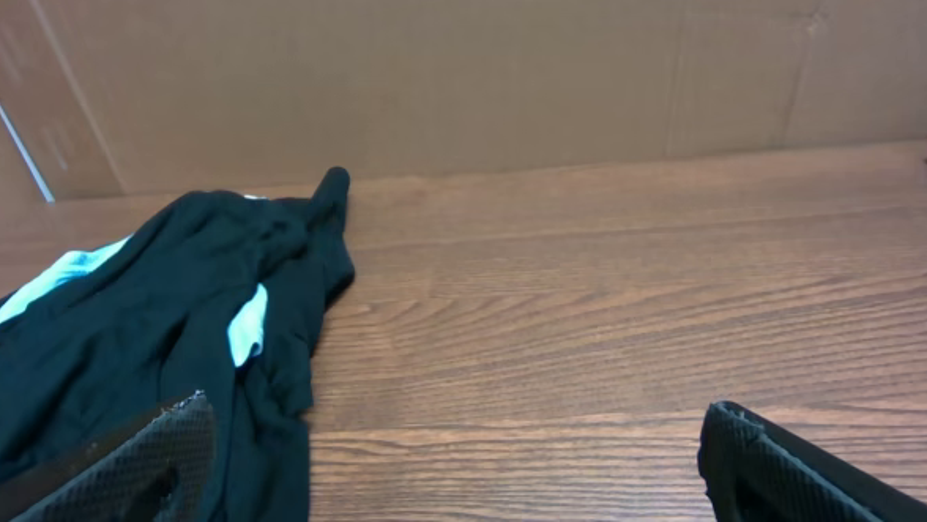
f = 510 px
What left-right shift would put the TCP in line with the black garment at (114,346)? 0.215 metres left or so.
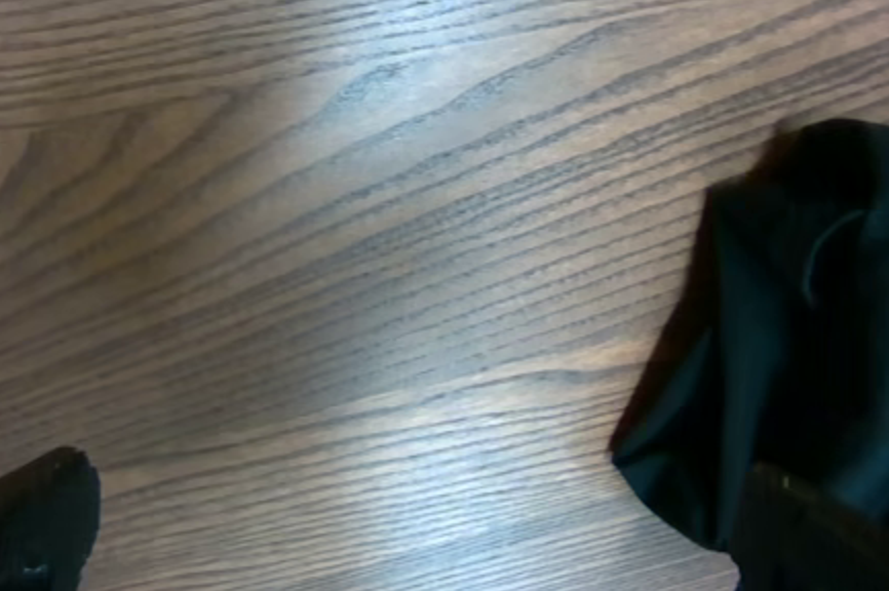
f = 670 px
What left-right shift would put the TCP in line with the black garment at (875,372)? 0.151 metres right or so.
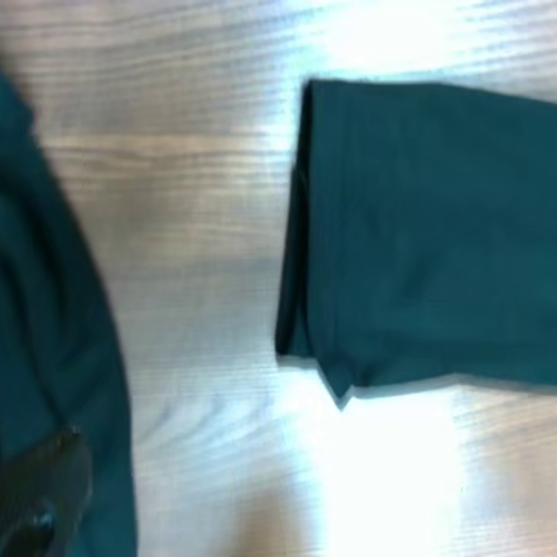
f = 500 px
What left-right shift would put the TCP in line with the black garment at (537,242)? 0.120 metres right or so.
